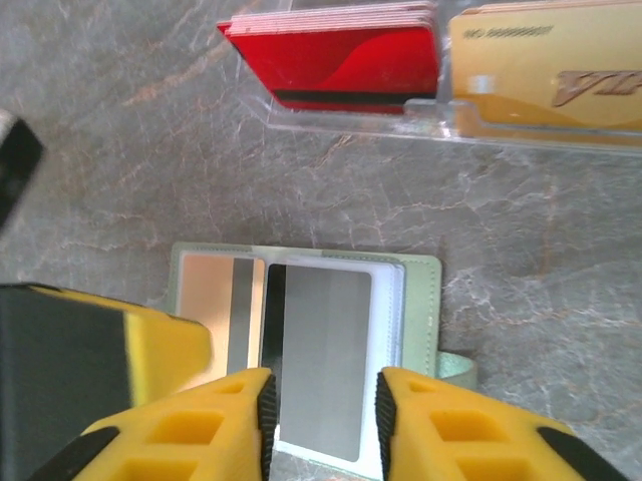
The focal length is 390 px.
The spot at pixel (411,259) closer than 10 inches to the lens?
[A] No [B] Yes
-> B
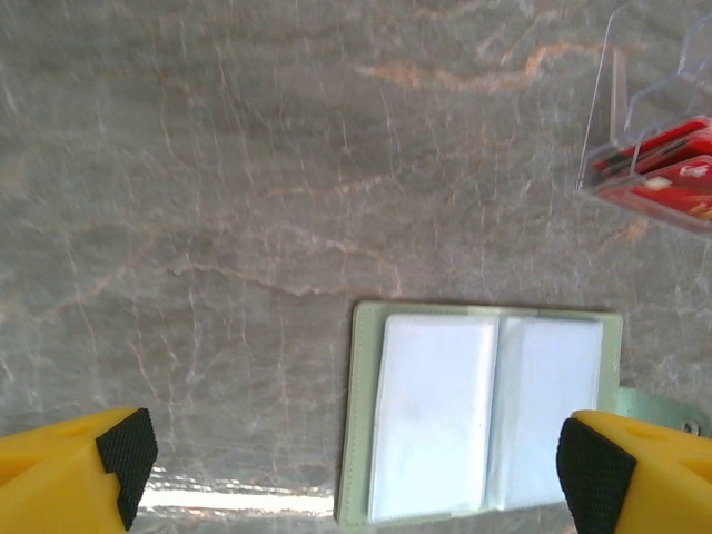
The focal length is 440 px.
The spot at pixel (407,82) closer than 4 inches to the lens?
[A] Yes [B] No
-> B
